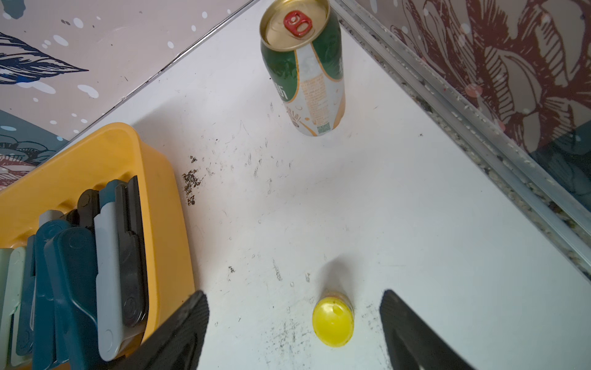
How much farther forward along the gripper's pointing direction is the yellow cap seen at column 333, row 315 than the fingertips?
4 cm.
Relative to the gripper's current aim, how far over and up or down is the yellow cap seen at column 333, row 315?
3 cm to the right / 7 cm down.
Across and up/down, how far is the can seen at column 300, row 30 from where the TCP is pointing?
0 cm to the right / 11 cm up.
